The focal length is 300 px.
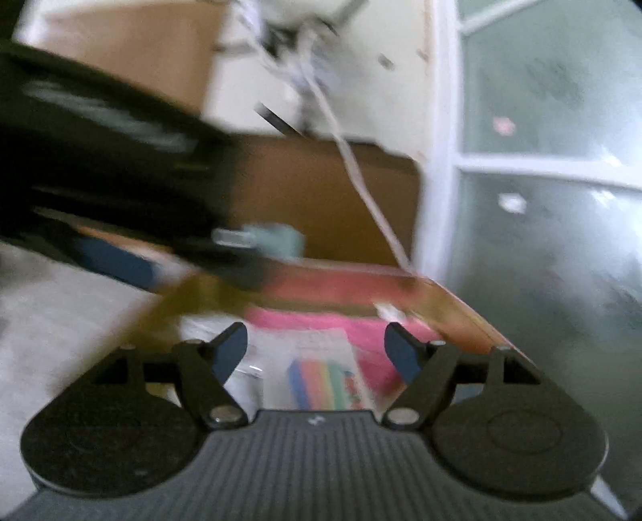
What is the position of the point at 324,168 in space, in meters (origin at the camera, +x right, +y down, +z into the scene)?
(0.020, -0.148, 0.481)

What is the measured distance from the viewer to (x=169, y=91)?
0.410m

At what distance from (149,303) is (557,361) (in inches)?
17.70

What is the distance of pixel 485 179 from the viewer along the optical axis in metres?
0.406

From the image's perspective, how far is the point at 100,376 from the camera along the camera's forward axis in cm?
6.3

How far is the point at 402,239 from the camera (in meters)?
0.555

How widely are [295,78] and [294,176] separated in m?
0.161

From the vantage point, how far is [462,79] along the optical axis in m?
0.428

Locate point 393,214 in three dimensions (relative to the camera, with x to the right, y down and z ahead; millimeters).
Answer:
(149, -80, 534)

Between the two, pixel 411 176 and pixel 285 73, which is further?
pixel 411 176

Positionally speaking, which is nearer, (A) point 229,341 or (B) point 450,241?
(A) point 229,341

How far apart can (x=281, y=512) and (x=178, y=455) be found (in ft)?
0.072

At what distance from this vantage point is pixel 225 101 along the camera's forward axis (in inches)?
17.50

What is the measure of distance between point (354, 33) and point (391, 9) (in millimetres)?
124

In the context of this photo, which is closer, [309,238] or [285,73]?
[285,73]

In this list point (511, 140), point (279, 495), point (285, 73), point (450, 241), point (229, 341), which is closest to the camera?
point (279, 495)

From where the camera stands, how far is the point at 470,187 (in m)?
0.444

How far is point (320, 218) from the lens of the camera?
0.501 meters

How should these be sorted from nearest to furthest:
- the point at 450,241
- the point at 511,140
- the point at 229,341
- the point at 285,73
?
the point at 229,341 → the point at 511,140 → the point at 285,73 → the point at 450,241

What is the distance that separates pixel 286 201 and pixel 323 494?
46.6 cm

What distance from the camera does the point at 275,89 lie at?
456mm

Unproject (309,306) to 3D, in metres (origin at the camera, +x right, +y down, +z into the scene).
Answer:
(-0.003, 0.066, 0.400)

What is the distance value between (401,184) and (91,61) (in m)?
0.638
